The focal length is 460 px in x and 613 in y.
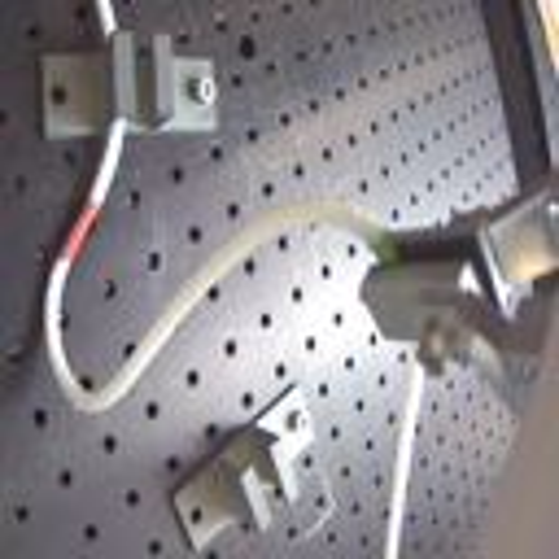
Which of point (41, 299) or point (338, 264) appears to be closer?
point (41, 299)

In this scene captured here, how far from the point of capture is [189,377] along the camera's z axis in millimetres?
236

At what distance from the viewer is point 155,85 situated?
7.73 inches

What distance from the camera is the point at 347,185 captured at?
28.7 centimetres

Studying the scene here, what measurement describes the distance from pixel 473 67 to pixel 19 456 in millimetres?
417

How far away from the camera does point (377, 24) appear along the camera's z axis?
1.002 feet

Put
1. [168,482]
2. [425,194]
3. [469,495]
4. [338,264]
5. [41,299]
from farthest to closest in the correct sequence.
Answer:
[469,495], [425,194], [338,264], [168,482], [41,299]

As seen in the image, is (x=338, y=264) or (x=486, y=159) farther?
(x=486, y=159)

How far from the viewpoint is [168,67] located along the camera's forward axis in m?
0.197

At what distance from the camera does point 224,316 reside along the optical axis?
23.7 centimetres

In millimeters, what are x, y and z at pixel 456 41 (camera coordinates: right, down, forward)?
(154, -162, 368)

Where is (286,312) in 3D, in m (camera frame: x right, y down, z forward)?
(0.001, 0.012, 0.261)

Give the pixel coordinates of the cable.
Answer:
(207, 272)

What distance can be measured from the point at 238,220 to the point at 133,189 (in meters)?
0.058

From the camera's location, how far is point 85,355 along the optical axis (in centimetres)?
19.4

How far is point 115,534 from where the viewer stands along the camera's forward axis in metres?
0.201

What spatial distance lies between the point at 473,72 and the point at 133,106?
0.327 m

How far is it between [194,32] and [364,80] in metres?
0.127
